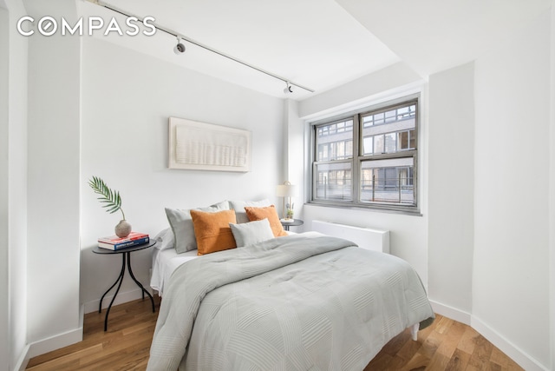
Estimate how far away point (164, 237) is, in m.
2.447
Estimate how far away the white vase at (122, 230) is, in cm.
224.6
